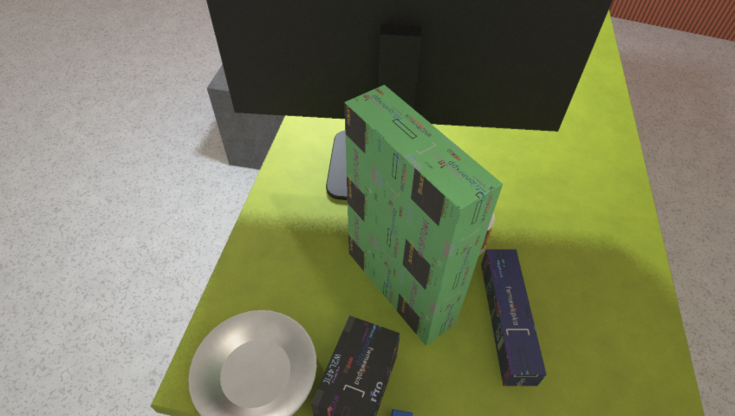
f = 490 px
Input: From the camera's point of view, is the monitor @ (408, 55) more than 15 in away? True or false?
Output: true
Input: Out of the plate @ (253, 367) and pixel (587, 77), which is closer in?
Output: plate @ (253, 367)
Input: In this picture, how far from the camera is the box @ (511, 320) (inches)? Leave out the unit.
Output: 25.4
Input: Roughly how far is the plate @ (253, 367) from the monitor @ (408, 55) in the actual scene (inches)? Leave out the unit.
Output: 18.3
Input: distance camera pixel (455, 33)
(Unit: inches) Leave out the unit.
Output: 26.1
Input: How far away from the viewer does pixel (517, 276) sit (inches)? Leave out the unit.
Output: 27.1
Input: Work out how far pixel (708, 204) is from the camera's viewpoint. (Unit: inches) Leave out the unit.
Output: 78.7
